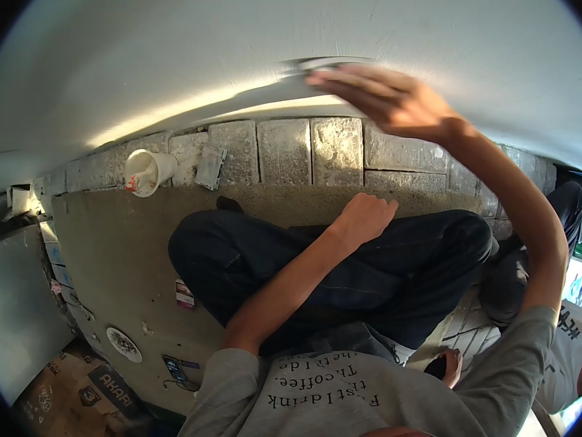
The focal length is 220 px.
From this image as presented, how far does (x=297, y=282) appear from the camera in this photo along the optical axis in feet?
1.062

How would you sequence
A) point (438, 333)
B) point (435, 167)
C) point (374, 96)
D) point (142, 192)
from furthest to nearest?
point (438, 333) → point (435, 167) → point (142, 192) → point (374, 96)

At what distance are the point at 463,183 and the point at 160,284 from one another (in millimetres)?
856

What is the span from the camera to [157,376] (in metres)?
0.680

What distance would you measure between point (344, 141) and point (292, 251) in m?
0.240

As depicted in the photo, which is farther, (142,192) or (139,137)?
(139,137)

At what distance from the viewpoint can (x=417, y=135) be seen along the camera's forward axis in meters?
0.216

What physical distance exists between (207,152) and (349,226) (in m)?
0.313

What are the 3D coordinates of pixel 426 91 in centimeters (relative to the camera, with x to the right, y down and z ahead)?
(14.2, -13.5, 17.5)

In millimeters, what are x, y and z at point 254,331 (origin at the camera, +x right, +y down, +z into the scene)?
(-56, 173, 309)

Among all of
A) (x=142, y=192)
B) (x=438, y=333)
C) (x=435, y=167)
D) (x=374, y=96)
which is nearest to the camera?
(x=374, y=96)

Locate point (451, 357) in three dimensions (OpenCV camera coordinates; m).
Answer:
(0.537, 0.468, 0.495)

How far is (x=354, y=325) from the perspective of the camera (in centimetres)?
39.5

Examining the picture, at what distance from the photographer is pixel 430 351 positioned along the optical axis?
0.564 m

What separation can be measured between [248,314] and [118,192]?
490 mm

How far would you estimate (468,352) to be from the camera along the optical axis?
0.590 m

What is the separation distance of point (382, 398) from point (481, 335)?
0.809 meters

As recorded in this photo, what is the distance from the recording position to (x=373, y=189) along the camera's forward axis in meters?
0.448

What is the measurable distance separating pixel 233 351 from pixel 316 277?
168 mm

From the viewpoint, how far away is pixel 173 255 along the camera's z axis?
0.290 metres

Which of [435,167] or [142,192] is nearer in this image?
[142,192]

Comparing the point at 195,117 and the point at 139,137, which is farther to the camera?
the point at 139,137

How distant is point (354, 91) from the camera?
206 mm
